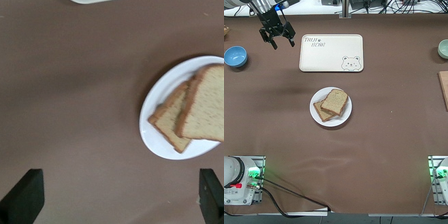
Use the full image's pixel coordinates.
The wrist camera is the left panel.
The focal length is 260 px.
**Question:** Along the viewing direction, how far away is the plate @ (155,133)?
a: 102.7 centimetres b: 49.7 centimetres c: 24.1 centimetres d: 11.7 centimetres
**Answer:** b

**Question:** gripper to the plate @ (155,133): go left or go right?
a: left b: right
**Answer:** b

